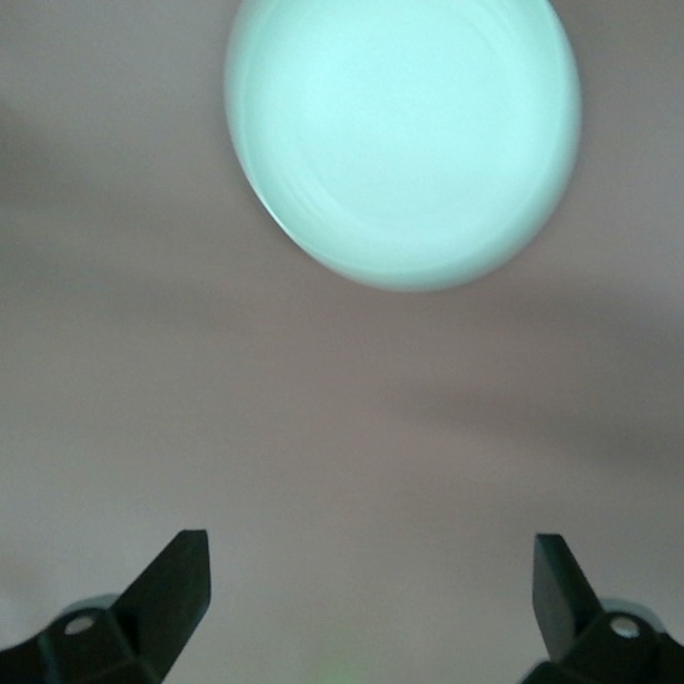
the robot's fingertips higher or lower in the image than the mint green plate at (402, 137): lower
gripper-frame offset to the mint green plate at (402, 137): right: 0.5 cm, up: 17.7 cm, forward: 24.0 cm
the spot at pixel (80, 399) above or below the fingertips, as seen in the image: above
